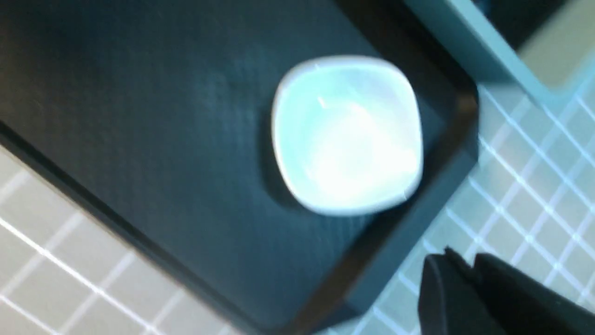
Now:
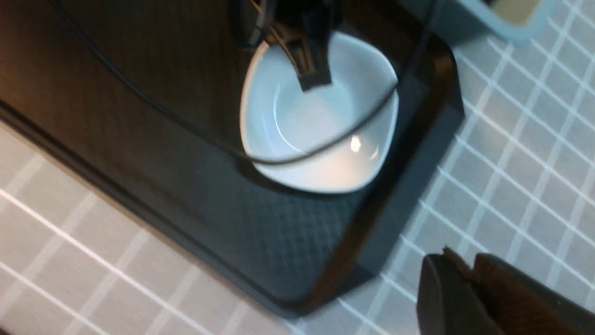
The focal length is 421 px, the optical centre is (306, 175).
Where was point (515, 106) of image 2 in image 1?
[529, 146]
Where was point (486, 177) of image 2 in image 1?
[486, 216]
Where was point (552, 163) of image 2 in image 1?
[553, 204]
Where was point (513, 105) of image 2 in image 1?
[527, 145]
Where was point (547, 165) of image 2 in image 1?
[548, 206]
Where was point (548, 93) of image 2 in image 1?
[563, 132]
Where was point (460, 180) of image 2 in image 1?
[461, 217]
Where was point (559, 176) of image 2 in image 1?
[557, 220]
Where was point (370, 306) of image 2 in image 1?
out of view
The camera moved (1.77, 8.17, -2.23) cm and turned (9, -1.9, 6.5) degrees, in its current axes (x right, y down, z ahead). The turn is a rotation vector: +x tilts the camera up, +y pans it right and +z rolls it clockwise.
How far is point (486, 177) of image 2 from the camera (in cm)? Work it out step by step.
Match in image 1: (486, 216)
Lens distortion: small
Corrected for the turn = (486, 216) rotated by (-9, 1.9, -6.5) degrees = (515, 263)
Parallax in y = 263 - 177 = 86 px
Pixels from centre = 263 - 175 = 88 px
Depth = (focal length × move down - pixels from centre × move ahead) / parallax = (421 × 8.17 - 88 × (-2.23)) / 86 = (3439.57 - (-196.24)) / 86 = 3635.81 / 86 = 42.3 cm
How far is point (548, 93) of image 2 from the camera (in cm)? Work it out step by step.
Match in image 1: (563, 132)
Lens distortion: small
Corrected for the turn = (563, 132) rotated by (-9, 1.9, -6.5) degrees = (577, 168)
Parallax in y = 168 - 93 = 75 px
Pixels from centre = 168 - 175 = -7 px
Depth = (focal length × move down - pixels from centre × move ahead) / parallax = (421 × 8.17 - (-7) × (-2.23)) / 75 = (3439.57 - 15.61) / 75 = 3423.96 / 75 = 45.7 cm
